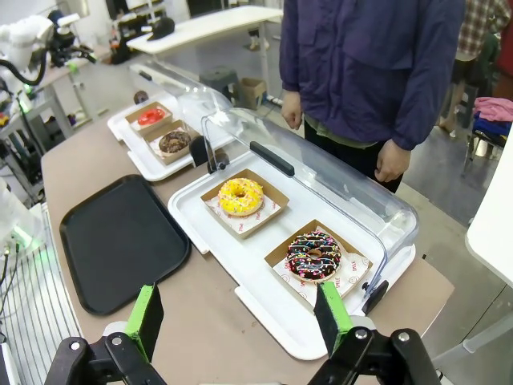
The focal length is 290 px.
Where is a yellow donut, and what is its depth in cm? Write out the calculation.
Location: (241, 196)
Opposite edges: (219, 197), (263, 197)
Size in pixels = 263 - 219 = 44 px
True size ~ 9.1 cm
Depth = focal length * true size / size in pixels = 290 * 9.1 / 44 = 60.0 cm
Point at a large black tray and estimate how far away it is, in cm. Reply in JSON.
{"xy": [123, 242], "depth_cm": 58.7}
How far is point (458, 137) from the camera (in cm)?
207.9
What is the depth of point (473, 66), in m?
1.639
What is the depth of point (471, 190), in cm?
165.0
